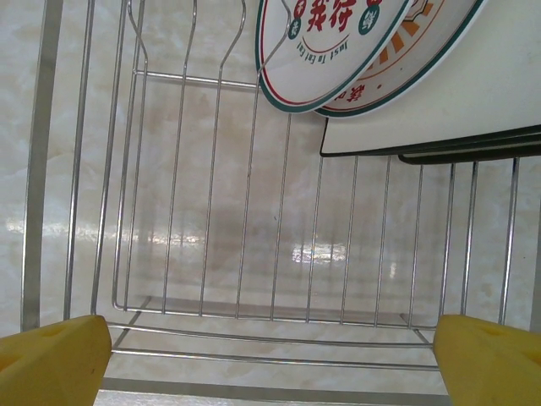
The range from the camera to the point at (370, 174) is 0.310 metres.
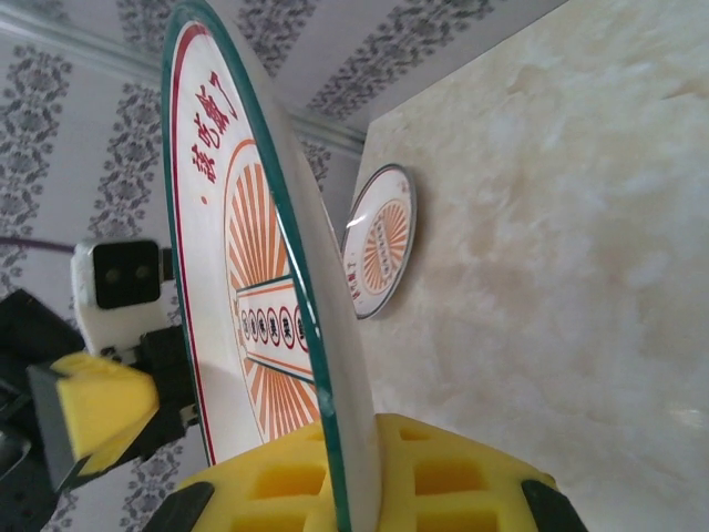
The range from the camera to the plate at pixel (238, 278) is 0.177 metres.
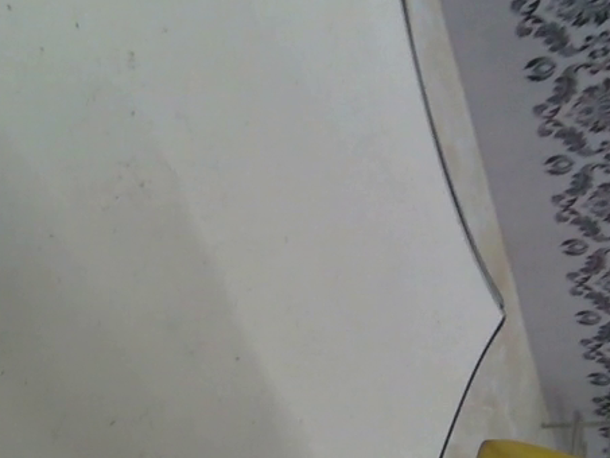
The range from the camera to the square plate at pixel (167, 213) is 0.144 metres.
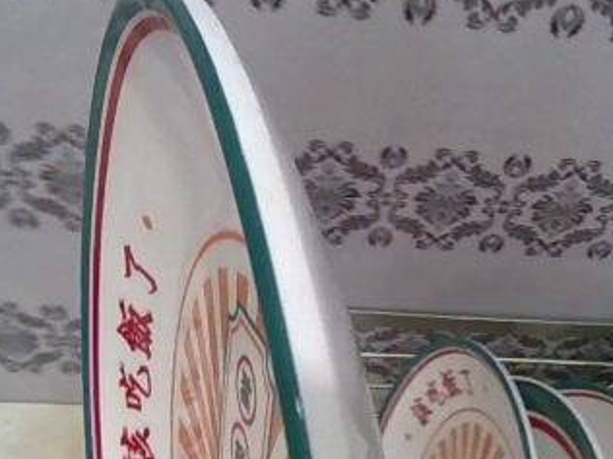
The range from the camera to the held plate at pixel (177, 382) is 0.195 metres.
